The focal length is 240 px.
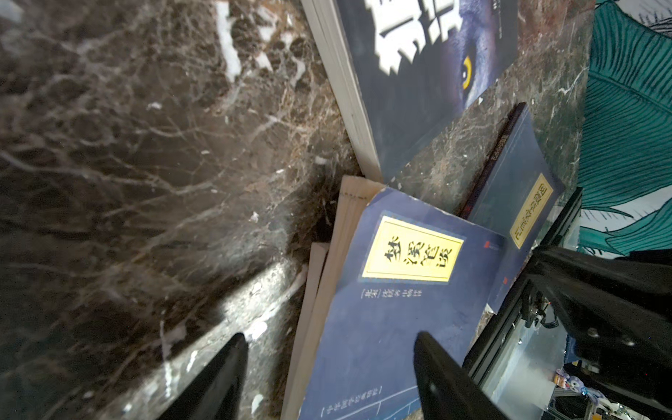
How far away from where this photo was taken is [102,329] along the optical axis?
8.1 centimetres

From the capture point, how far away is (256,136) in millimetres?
104

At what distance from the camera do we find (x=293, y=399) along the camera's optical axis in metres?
0.12

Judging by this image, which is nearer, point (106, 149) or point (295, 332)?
point (106, 149)

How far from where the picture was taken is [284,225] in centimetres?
11.9

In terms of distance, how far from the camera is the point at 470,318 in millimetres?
221

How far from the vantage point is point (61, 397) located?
0.254 feet

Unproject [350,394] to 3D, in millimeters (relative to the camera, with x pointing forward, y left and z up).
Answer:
(141, -8, -97)

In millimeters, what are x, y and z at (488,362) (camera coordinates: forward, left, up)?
(343, -207, -194)

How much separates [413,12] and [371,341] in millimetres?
171

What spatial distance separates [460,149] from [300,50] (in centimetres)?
16.6

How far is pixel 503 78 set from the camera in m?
0.25

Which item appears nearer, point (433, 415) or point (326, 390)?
point (433, 415)

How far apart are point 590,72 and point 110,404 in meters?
0.84

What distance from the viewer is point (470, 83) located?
0.18m

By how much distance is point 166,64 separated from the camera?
8.1 cm

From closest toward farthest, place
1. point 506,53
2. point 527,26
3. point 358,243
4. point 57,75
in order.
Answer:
point 57,75 → point 358,243 → point 506,53 → point 527,26

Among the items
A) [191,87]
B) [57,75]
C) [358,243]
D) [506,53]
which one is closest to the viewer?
[57,75]

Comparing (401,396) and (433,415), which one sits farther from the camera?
(401,396)

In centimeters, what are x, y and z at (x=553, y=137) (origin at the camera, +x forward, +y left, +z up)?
(39.5, -34.2, 10.7)

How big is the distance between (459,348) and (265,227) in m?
0.21

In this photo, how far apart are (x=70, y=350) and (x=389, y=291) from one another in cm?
13.2

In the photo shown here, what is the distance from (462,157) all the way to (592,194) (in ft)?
2.07
